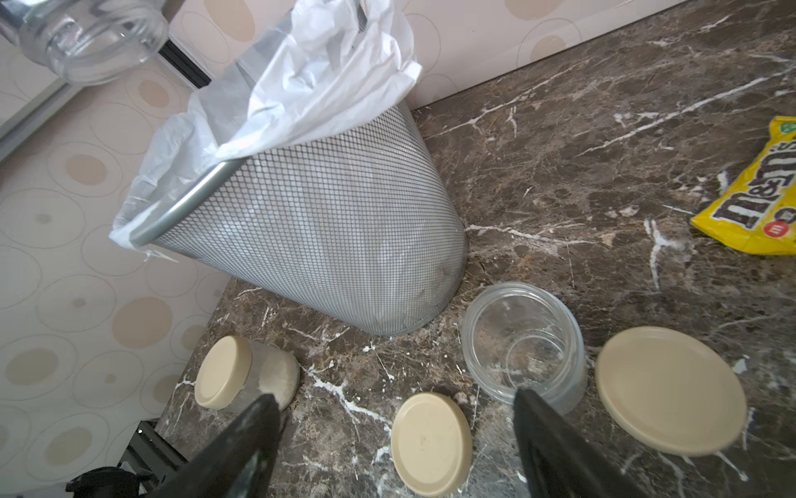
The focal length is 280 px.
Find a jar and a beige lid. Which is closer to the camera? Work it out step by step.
Jar: at (244, 370), depth ≈ 35.0 cm
Beige lid: at (670, 389), depth ≈ 20.5 cm
Compare the depths: 20.5 < 35.0
Answer: beige lid
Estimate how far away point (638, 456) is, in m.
0.210
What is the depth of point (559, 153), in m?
0.371
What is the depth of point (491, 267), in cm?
34.6
